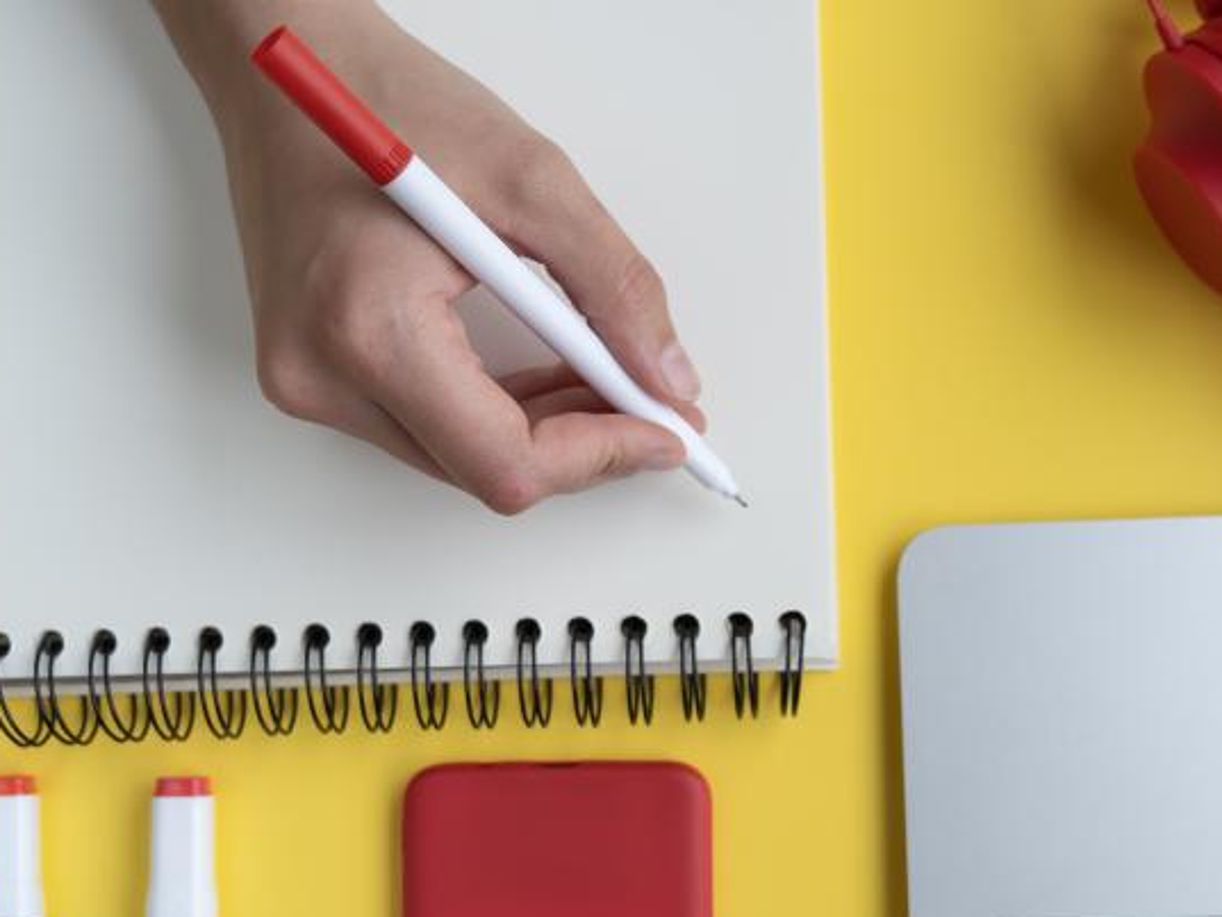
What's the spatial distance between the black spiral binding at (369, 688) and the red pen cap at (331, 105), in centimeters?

15.3cm

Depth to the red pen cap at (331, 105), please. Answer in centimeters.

50.4cm

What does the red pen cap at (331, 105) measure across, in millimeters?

10mm

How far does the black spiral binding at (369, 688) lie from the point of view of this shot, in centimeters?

59.3cm

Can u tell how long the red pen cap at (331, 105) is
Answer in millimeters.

38mm

